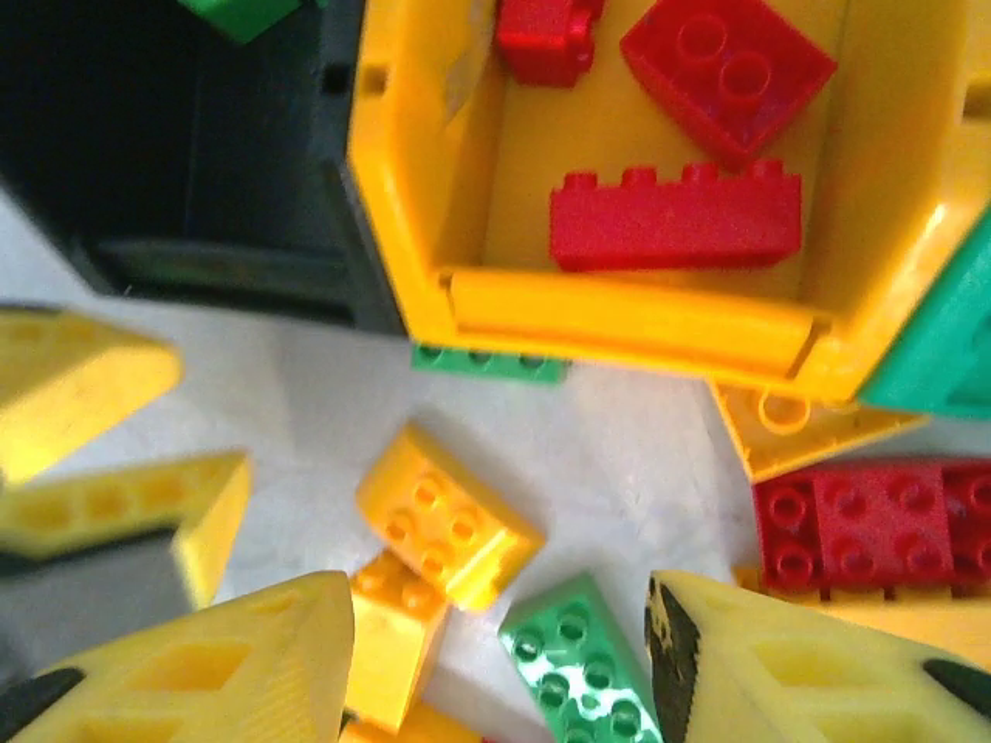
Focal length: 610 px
Getting the fingertips onto the yellow bin at x=459, y=150 requires moving 0.010m to the left, 0.054m up and 0.108m forward.
Getting the fingertips onto the green brick at x=565, y=643 requires moving 0.022m to the right, 0.082m down and 0.061m forward.
Getting the fingertips onto the red lego at x=706, y=220 requires moving 0.055m to the right, 0.039m up and 0.091m forward.
